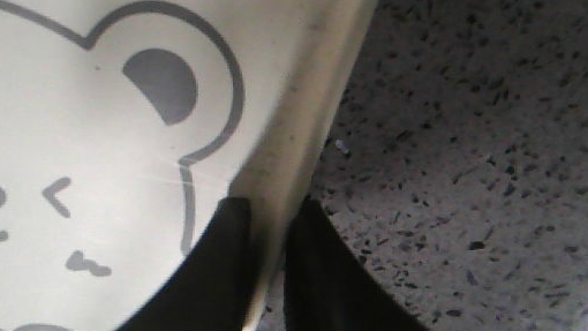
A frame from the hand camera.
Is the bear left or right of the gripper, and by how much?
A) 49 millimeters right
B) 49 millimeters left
B
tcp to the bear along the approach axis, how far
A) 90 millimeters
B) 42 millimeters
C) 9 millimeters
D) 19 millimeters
D
